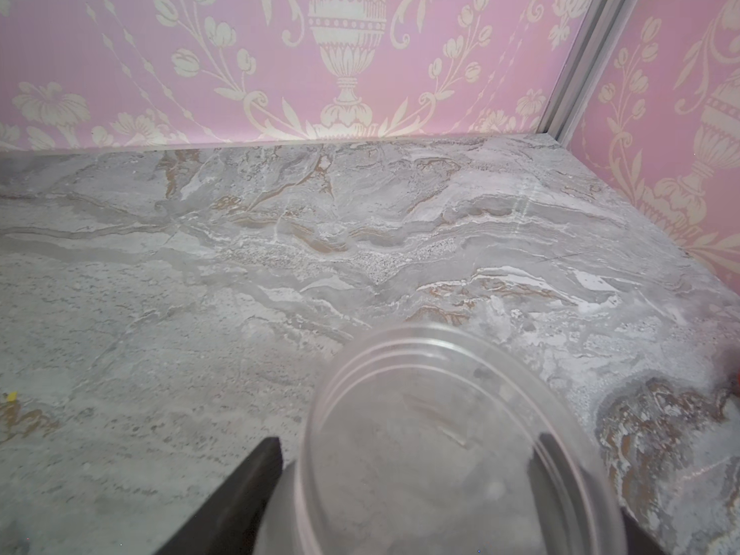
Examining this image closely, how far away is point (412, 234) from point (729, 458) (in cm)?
25.5

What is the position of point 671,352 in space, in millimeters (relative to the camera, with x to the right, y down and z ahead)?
(229, 53, 236)

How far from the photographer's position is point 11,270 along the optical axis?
0.811ft

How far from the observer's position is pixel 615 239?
0.318m

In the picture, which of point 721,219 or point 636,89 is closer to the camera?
point 721,219

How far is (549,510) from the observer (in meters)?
0.083

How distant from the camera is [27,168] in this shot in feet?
1.033

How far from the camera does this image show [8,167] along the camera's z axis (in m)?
0.314

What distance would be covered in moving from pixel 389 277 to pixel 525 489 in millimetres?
175

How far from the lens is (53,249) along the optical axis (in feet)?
0.854

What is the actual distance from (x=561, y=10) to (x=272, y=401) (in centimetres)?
51.3

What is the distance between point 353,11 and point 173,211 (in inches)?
9.94

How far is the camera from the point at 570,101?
1.485 feet

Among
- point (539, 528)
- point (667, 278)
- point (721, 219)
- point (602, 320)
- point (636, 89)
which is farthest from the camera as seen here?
point (636, 89)

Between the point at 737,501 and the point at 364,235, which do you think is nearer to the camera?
the point at 737,501

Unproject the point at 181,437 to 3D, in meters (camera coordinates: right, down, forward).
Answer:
(-0.095, 0.076, 0.186)

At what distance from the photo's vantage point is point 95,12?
29.8 centimetres
